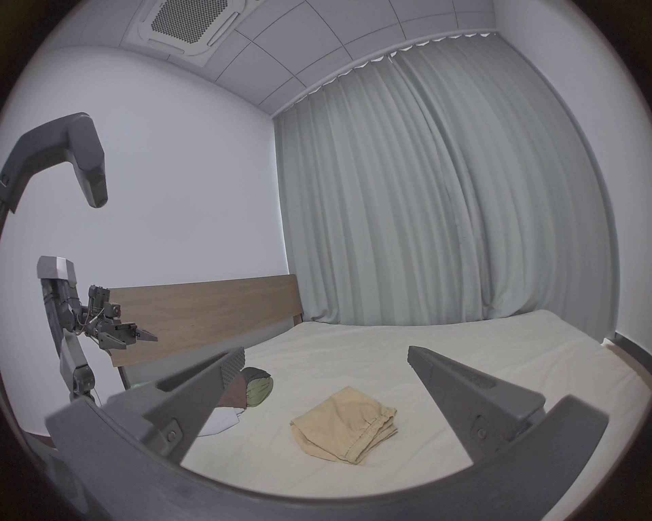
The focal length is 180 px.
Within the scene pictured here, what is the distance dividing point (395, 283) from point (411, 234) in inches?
14.66

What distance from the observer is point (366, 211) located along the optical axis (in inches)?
53.63

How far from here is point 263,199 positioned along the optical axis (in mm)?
1613

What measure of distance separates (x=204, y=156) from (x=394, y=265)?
173.3 centimetres

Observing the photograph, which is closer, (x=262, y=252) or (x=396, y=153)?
(x=396, y=153)

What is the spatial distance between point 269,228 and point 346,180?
839 millimetres

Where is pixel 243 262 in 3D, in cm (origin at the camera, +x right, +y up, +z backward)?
(-65.6, -1.1, -134.1)

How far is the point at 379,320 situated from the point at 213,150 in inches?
78.59

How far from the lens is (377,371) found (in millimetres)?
677

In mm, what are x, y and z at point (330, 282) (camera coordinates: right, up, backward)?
(47, -186, -1548)

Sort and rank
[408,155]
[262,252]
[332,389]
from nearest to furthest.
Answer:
[332,389] → [408,155] → [262,252]

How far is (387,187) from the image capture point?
123.4 cm

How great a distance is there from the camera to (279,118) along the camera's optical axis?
1813 millimetres

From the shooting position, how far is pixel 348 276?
4.836 feet

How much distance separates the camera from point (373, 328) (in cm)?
125.1

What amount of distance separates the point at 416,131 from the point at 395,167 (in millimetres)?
359

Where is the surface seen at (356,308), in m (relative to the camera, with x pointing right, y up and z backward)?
(0.260, -0.395, -1.439)

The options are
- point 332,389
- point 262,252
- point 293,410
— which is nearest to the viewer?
point 293,410

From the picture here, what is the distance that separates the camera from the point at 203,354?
854 millimetres

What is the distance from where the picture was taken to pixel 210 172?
116.9 cm

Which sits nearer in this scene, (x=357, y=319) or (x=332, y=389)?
(x=332, y=389)

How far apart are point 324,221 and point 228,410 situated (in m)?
1.442

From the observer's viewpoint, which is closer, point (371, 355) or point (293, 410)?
point (293, 410)
